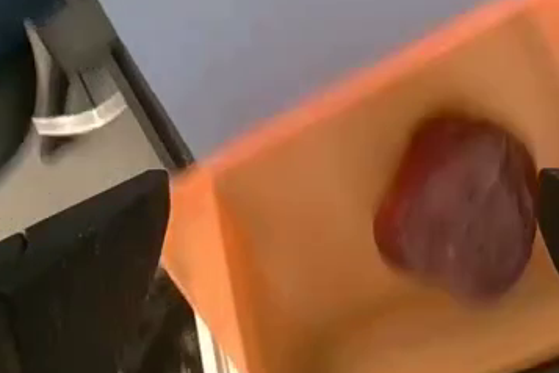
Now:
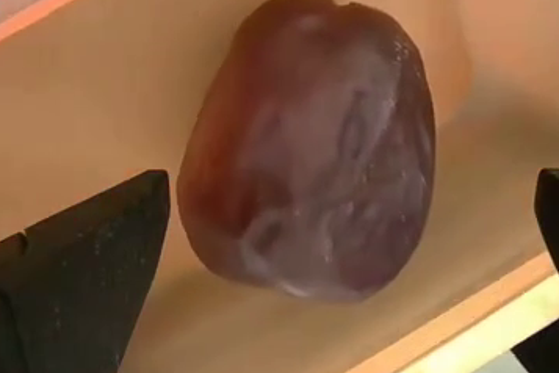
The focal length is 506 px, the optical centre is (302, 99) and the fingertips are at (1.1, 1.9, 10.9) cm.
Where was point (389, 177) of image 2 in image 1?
[496, 213]
